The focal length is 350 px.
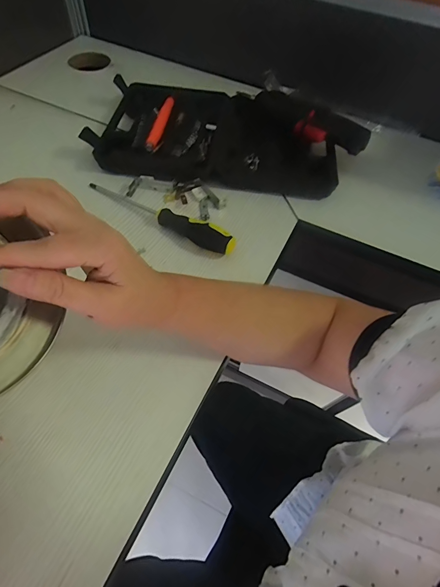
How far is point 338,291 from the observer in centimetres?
58.5

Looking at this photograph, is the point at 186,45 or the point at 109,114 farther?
the point at 186,45

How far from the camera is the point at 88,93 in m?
0.62

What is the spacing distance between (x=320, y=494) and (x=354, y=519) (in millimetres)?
239

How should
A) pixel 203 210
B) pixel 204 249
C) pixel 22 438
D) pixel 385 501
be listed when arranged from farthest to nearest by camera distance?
pixel 203 210
pixel 204 249
pixel 22 438
pixel 385 501

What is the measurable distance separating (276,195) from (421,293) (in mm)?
243

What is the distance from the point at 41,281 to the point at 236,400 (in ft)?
1.51

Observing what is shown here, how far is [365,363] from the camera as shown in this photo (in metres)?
0.28

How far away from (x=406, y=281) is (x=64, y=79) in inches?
26.73

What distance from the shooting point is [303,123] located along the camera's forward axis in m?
0.50

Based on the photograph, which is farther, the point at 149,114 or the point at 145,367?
the point at 149,114

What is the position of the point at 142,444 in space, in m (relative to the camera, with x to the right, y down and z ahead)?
(-0.069, 0.135, 0.312)

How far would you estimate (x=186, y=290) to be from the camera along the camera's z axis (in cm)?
27.0

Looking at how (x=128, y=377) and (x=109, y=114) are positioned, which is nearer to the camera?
(x=128, y=377)

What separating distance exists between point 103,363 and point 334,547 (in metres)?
0.24

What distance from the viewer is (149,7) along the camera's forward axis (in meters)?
0.92

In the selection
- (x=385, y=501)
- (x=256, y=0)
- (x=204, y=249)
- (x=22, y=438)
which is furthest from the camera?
(x=256, y=0)

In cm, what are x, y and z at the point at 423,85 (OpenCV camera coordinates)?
(35.5, -36.3, 60.7)

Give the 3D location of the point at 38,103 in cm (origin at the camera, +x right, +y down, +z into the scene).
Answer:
(-30.3, -31.8, 58.1)

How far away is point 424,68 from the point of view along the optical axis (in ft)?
1.80

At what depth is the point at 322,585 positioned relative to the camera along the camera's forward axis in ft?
0.78

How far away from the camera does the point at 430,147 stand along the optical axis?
0.58 m

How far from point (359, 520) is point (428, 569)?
0.05 meters
